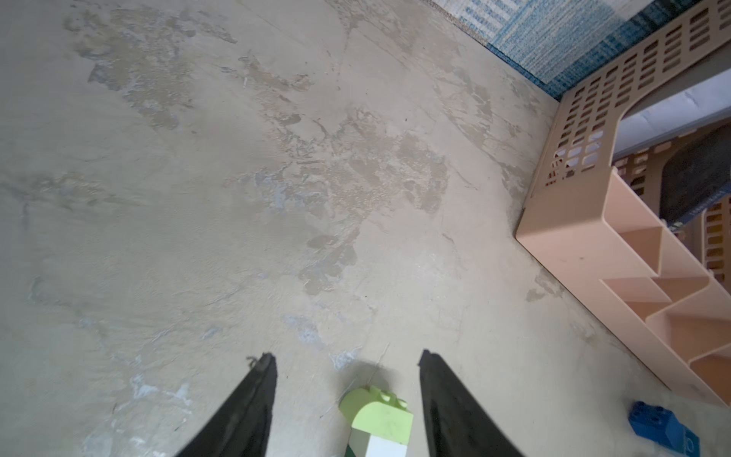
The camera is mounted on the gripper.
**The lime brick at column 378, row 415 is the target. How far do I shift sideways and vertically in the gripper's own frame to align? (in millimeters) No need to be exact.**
18 millimeters to the right, 112 millimeters down.

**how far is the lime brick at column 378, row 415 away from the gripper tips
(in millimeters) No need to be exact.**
~121 millimeters.

